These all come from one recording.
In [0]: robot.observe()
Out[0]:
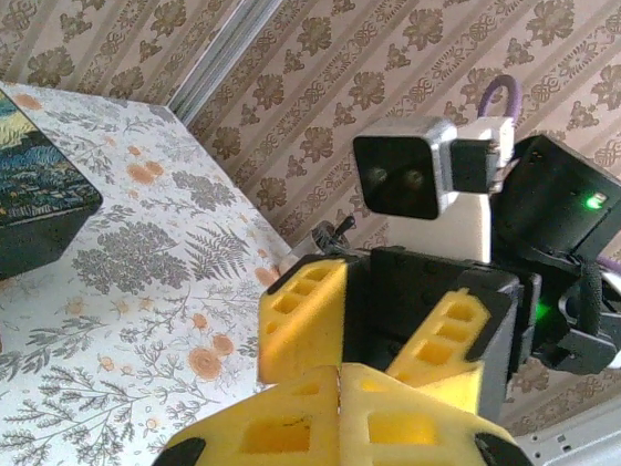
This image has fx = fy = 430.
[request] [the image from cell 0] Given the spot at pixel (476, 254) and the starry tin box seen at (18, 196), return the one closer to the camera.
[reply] the spot at pixel (476, 254)
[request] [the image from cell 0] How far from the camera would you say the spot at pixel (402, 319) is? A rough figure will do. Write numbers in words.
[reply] eight inches
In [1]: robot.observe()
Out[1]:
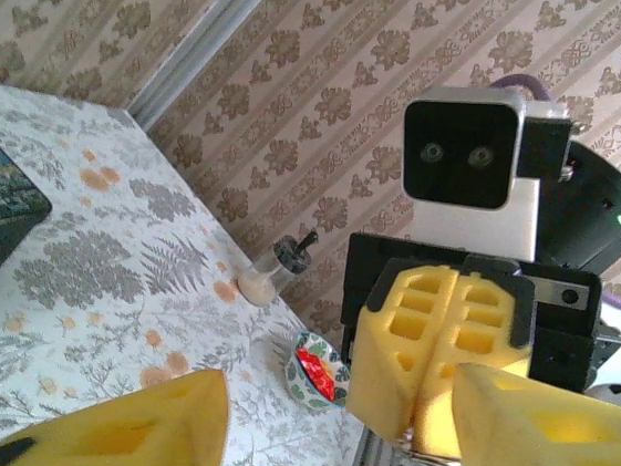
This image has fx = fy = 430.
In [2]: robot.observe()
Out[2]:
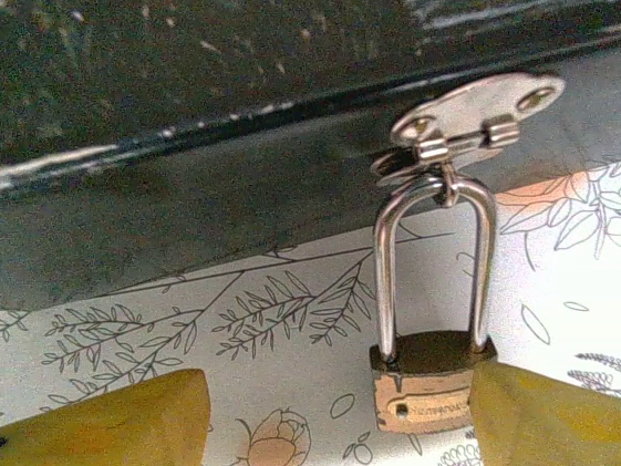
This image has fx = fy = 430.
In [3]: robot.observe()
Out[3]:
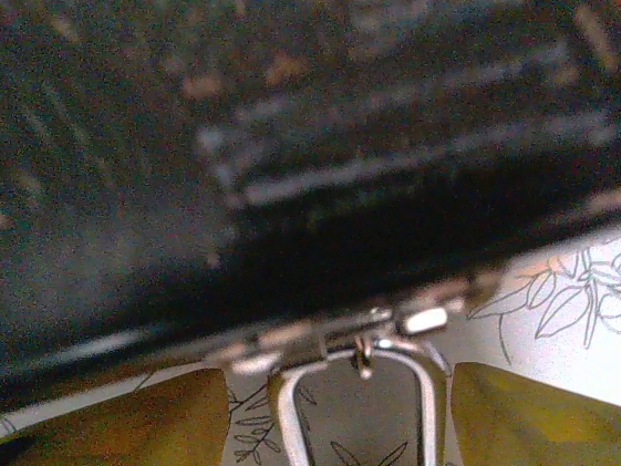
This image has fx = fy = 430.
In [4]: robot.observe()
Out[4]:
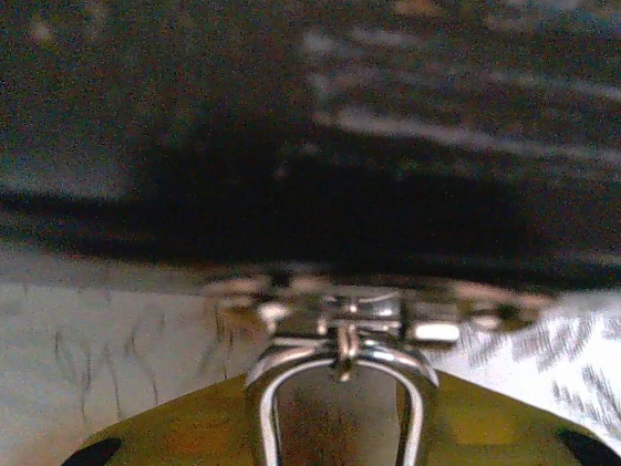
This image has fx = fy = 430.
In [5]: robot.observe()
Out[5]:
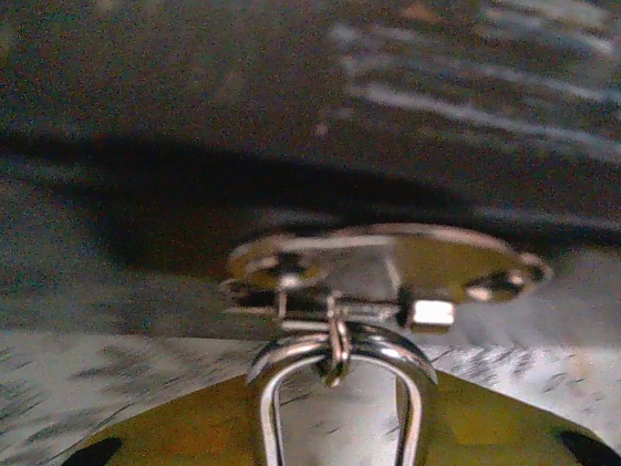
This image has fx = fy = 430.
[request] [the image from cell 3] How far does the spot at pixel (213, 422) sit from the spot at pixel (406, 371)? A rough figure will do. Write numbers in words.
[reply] two inches
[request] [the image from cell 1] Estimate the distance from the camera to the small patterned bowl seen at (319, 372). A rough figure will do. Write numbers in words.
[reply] twenty-four inches
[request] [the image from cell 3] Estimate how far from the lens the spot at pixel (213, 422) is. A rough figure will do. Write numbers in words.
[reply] three inches
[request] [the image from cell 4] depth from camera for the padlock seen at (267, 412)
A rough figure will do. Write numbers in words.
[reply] three inches
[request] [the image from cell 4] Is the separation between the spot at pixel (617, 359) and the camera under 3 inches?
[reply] no
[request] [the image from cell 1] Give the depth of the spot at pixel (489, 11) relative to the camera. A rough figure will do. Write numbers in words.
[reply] twenty-six inches
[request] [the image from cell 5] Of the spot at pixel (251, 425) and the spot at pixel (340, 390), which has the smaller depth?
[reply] the spot at pixel (251, 425)
